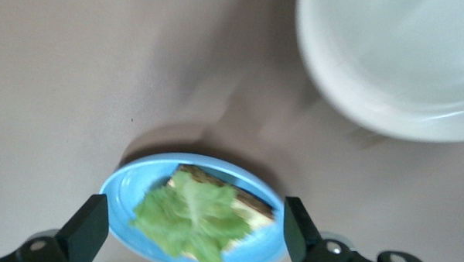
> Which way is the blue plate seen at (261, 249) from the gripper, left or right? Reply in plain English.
Right, that's it.
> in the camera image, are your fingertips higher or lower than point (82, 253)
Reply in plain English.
In the camera image, the fingertips appear higher than point (82, 253).
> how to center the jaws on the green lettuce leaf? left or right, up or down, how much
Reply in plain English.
Move 1.5 cm left and 7.1 cm down to align with the green lettuce leaf.
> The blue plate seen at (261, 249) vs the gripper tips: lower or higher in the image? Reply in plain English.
The blue plate seen at (261, 249) is lower in the image.
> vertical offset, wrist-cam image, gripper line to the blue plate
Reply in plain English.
Target offset 12.7 cm down.
